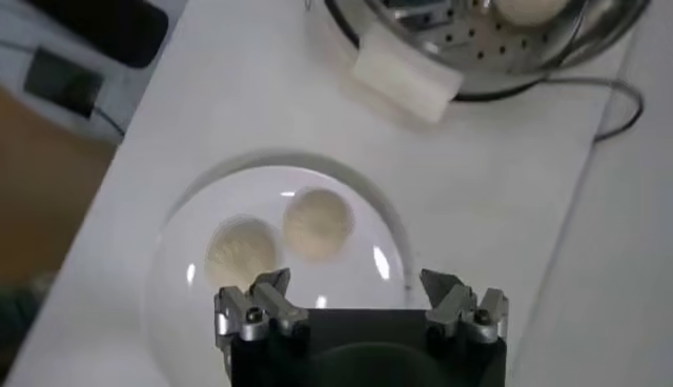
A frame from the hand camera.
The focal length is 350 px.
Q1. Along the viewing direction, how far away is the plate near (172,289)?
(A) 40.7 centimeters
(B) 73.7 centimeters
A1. A

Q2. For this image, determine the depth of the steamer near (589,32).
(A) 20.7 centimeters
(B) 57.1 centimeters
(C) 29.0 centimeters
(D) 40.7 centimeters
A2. C

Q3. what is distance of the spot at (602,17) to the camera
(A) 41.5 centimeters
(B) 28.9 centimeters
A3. B

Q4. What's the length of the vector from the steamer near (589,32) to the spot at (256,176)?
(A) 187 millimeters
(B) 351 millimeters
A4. B

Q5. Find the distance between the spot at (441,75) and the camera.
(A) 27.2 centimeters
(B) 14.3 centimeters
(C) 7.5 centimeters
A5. A

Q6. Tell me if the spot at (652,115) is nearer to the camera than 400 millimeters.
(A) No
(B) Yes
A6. A

